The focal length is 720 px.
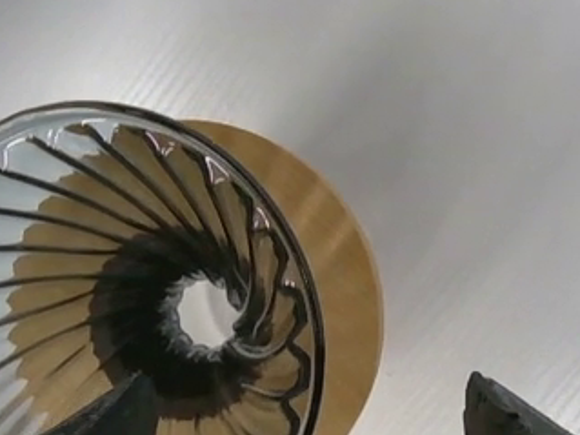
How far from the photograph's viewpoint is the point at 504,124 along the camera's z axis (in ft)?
1.093

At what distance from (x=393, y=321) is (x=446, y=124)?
9.7 centimetres

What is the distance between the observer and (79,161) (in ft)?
0.574

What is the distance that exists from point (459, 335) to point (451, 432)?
0.156ft

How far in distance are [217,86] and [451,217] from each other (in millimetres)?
133

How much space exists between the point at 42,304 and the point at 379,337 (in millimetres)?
96

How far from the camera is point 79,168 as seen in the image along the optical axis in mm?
178

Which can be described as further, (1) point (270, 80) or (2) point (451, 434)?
(1) point (270, 80)

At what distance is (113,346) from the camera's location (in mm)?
218

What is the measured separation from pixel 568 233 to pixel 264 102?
15.9 cm

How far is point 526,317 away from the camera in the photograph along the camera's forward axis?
0.328 m

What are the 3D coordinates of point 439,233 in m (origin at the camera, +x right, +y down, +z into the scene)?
(0.071, 0.008, 0.339)

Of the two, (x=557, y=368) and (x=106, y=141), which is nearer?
(x=106, y=141)

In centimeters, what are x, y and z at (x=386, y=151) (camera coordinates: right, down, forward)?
(4.7, -3.1, 34.6)

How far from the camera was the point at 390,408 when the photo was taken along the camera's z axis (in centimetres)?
34.1

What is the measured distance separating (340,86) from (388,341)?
12.5 centimetres

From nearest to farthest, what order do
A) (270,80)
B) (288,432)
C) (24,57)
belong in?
(288,432), (270,80), (24,57)

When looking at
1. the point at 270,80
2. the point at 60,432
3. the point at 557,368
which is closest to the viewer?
the point at 60,432

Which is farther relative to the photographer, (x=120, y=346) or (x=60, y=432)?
(x=120, y=346)

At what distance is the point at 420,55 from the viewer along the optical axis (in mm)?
343

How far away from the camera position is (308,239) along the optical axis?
20.3cm

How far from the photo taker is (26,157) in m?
0.172

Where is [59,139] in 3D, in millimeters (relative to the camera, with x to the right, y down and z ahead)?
(-52, -17, 168)
